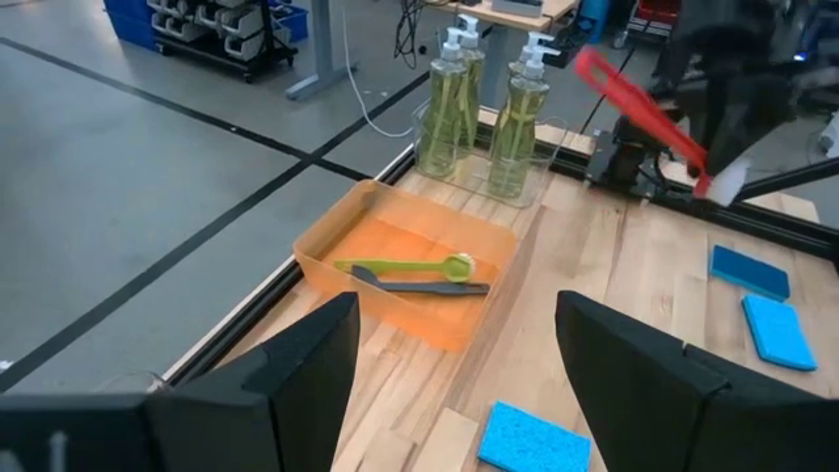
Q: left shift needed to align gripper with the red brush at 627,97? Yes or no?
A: no
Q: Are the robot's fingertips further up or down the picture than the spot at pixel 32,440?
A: The robot's fingertips are further up in the picture.
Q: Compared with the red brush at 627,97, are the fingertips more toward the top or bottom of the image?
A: The fingertips are closer to the bottom edge than the red brush at 627,97.
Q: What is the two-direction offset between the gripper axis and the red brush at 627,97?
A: To line the gripper up with the red brush at 627,97 in its own frame, it should move 5.6 inches to the right and 1.9 inches up.
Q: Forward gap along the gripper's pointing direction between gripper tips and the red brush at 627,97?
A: The red brush at 627,97 lies ahead of the gripper tips, along the gripper axis, by 9.2 inches.
